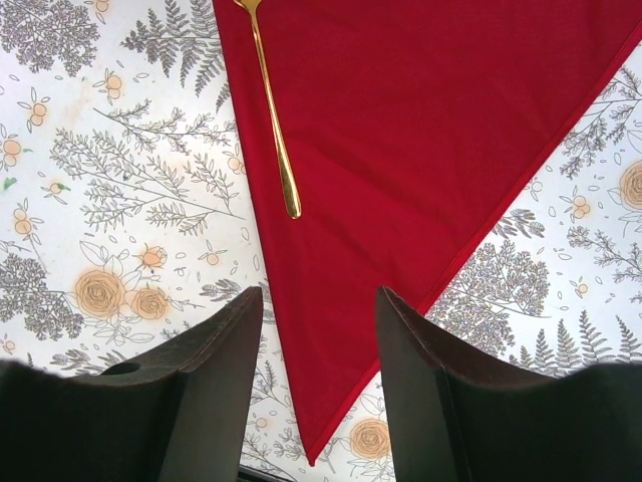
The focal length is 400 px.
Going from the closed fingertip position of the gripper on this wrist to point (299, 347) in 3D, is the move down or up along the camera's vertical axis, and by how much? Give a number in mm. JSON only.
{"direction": "down", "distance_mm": 65}

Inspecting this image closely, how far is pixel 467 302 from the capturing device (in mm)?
321

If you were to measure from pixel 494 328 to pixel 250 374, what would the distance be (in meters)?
0.262

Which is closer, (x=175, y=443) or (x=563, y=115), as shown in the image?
(x=175, y=443)

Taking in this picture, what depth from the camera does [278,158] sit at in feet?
0.977

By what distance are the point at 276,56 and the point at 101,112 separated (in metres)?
0.138

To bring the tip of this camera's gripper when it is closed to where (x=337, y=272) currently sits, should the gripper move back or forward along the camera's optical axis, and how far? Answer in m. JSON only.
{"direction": "forward", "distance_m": 0.165}

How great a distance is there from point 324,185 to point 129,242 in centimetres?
16.1

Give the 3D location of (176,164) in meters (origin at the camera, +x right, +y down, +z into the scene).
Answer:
(-0.111, -0.062, 0.301)

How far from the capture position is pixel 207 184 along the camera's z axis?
0.304 metres

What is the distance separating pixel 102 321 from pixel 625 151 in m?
0.437

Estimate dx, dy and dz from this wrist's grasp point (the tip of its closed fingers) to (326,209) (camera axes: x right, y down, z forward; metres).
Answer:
(0.005, -0.047, 0.156)

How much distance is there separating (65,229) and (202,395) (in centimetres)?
29.7

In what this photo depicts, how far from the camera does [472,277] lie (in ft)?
1.042

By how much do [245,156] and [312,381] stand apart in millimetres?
189

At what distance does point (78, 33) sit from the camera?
0.284m

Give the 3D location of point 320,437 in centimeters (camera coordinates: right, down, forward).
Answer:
(-0.1, 16.1, 33.0)

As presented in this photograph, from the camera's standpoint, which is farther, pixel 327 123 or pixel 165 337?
pixel 165 337

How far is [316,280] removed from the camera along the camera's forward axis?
31.5 centimetres

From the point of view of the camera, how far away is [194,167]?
301 mm

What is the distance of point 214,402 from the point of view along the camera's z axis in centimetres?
8.5

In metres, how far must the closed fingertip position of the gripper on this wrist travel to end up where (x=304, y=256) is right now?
0.163

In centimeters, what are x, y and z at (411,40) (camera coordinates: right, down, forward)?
(6.6, -14.9, 28.5)

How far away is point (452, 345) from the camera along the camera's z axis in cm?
9.0

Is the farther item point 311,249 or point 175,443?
point 311,249
